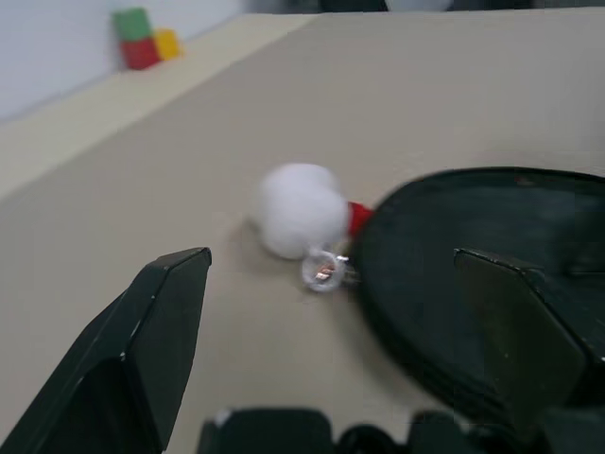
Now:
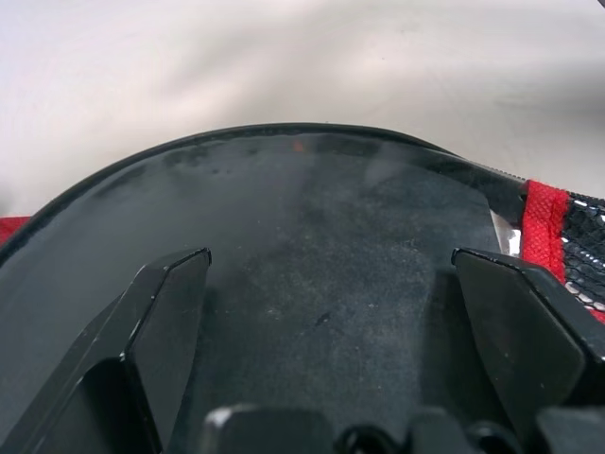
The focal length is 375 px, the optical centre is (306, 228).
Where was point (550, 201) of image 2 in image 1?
out of view
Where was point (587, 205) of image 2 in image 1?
out of view
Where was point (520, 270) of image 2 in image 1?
on the gripper
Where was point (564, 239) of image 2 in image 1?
out of view
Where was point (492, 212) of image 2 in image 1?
out of view
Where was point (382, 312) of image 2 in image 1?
out of view
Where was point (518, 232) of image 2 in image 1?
out of view
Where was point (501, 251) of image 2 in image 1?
out of view
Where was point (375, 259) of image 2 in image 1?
out of view
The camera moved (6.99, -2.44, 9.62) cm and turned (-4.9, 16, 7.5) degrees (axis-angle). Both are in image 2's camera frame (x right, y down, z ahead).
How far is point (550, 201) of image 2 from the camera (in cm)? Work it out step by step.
In image 1: out of view, so can't triangulate
Depth ≈ 11.4 cm
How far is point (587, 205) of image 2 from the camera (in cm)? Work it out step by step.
In image 1: out of view, so can't triangulate
Depth ≈ 11.1 cm
